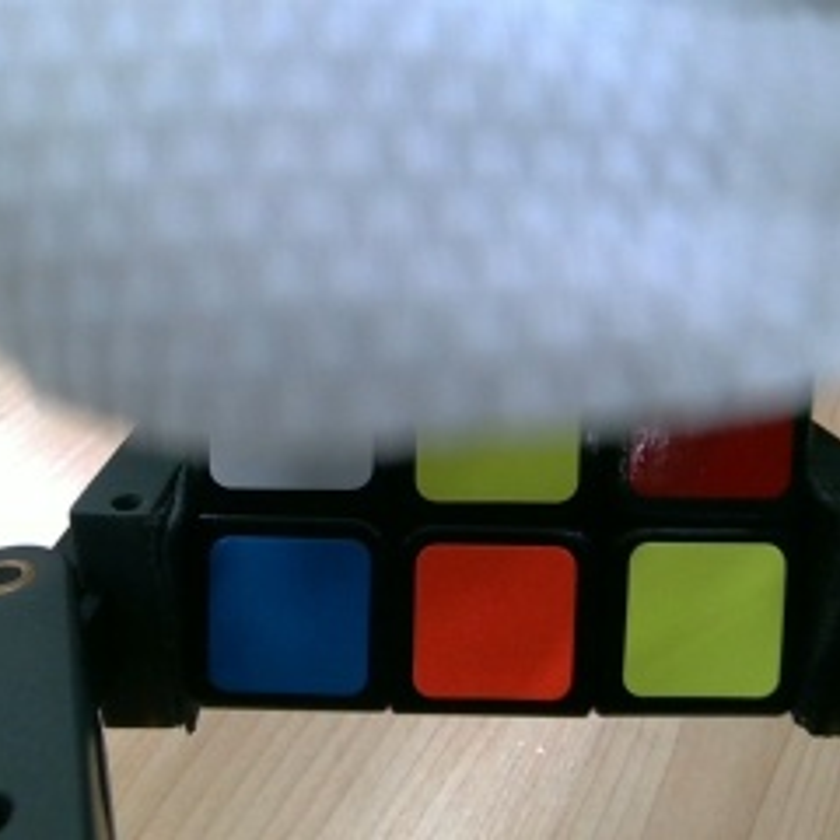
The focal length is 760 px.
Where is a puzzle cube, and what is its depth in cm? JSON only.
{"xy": [495, 593], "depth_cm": 7.8}
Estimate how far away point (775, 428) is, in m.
0.076
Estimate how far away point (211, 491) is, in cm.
8.0
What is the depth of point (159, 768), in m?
0.207
